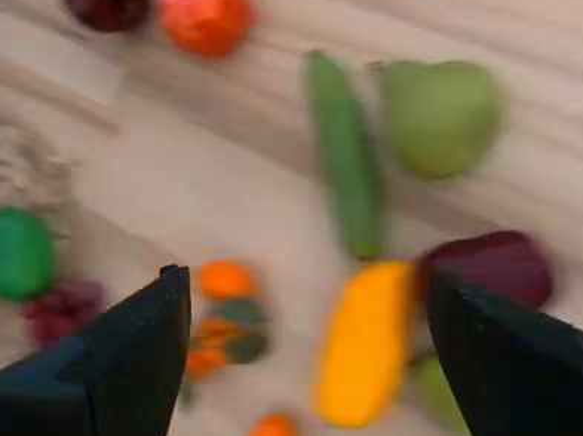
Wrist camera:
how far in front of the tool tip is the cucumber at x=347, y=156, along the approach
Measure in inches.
Something like 9.5 in.

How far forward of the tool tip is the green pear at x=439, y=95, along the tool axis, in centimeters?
20.6 cm ahead.

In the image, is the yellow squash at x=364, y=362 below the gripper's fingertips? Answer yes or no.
Yes.

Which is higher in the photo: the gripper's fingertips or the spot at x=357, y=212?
The spot at x=357, y=212 is higher in the photo.

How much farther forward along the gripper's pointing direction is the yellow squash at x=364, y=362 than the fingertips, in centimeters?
15.9 cm more.

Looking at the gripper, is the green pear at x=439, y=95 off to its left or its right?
Should be right.

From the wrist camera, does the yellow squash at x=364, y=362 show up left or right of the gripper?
That's right.

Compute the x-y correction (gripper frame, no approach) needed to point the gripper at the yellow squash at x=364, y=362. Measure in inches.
Shift 2.0 in right and 5.9 in down.

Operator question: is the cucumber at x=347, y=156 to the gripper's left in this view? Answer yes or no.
No

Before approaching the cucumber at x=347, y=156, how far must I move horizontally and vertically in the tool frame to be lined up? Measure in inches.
It's 1.8 in right and 1.3 in down in the gripper's frame.

